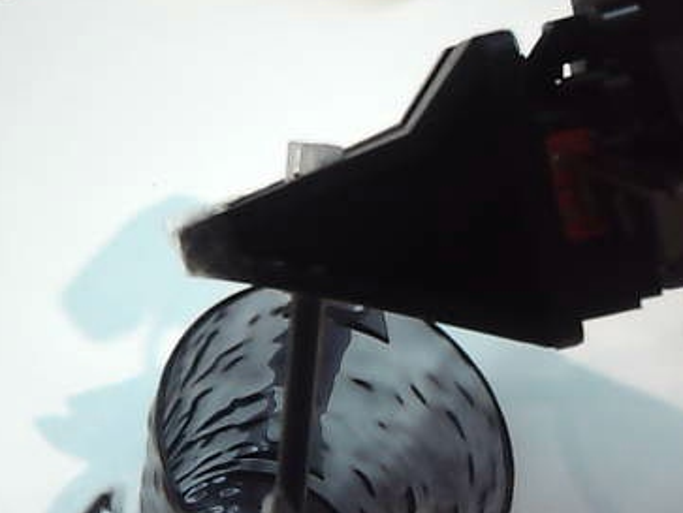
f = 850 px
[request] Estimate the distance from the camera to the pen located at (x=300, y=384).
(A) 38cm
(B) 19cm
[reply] (B)
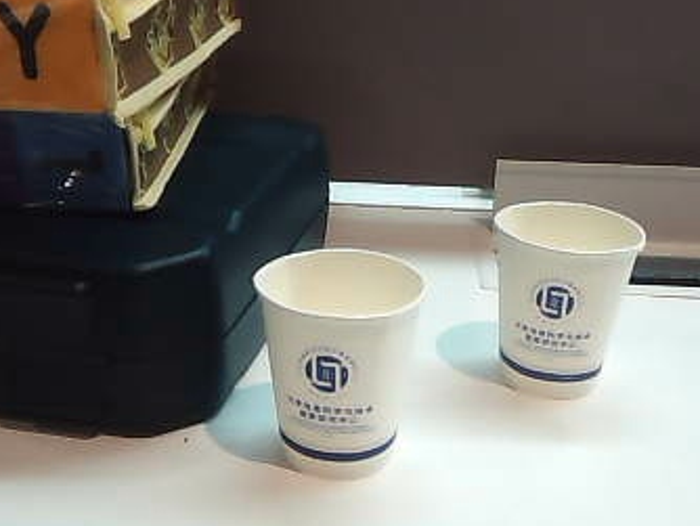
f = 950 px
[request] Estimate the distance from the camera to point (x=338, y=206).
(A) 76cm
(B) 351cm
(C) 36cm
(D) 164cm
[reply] (A)
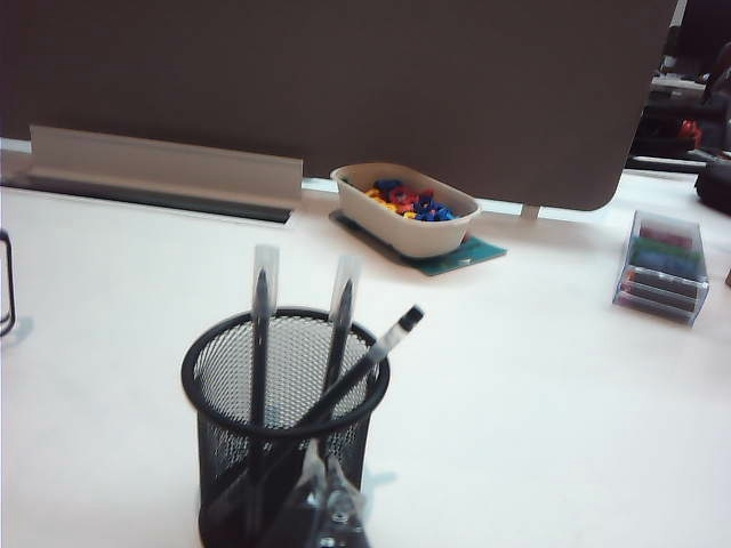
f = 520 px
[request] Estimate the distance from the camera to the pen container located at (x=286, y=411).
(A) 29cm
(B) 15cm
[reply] (A)
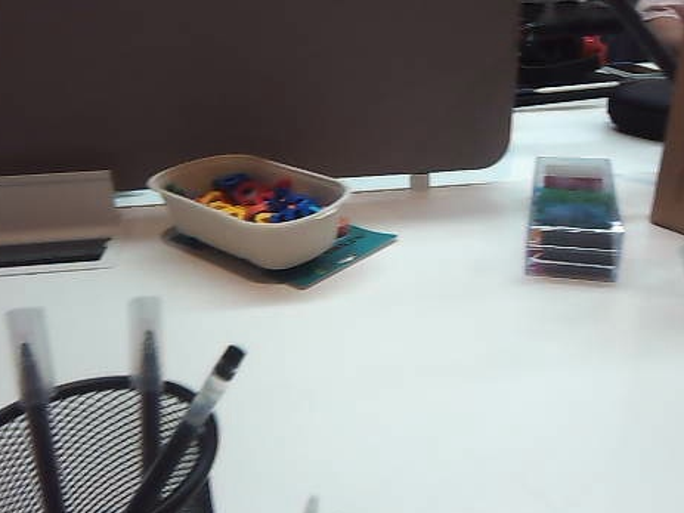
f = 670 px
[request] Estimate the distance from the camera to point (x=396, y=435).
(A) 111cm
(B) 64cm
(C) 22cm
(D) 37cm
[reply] (D)
